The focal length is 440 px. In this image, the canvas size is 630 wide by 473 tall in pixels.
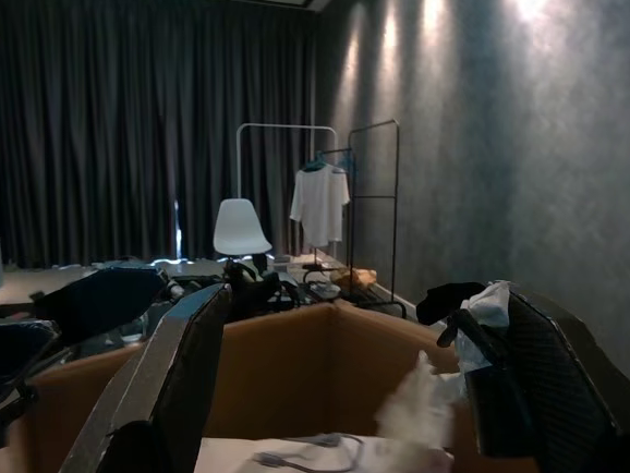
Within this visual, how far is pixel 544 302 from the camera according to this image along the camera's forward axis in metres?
0.088

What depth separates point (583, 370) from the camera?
7.3 centimetres

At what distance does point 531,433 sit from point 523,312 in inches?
0.90

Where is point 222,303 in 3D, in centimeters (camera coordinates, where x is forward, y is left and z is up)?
(10.3, 2.1, -1.6)

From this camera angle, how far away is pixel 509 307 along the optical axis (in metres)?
0.094

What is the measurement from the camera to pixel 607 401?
0.222 feet

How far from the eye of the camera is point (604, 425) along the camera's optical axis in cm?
6.6

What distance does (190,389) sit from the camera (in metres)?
0.078

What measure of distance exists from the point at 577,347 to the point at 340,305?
23.66 inches

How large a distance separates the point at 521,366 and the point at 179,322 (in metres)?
0.069

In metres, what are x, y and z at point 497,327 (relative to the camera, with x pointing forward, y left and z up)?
(0.096, -0.040, -0.020)

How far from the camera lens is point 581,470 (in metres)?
0.070

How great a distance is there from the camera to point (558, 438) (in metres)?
0.075

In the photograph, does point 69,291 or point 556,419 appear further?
point 69,291

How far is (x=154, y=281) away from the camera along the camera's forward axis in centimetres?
24.5

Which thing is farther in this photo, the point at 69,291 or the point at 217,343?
the point at 69,291

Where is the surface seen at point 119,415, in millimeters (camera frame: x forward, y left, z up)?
(68, 30, -27)

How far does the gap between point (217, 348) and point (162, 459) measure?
32 mm

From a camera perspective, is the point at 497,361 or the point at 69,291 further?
the point at 69,291

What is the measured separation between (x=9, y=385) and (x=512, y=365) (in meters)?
0.198
